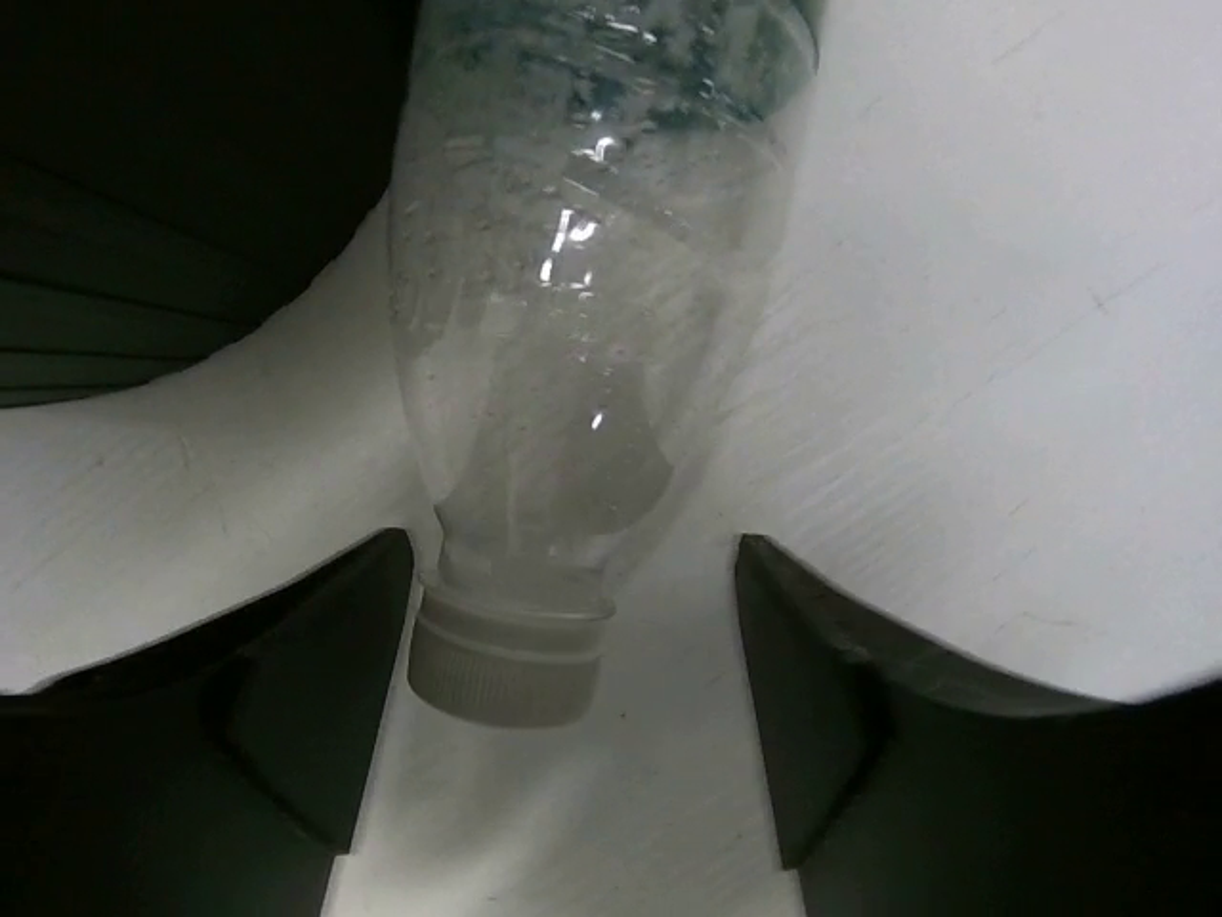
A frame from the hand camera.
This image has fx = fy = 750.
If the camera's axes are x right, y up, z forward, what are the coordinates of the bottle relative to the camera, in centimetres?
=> (0.0, 4.2, 10.0)
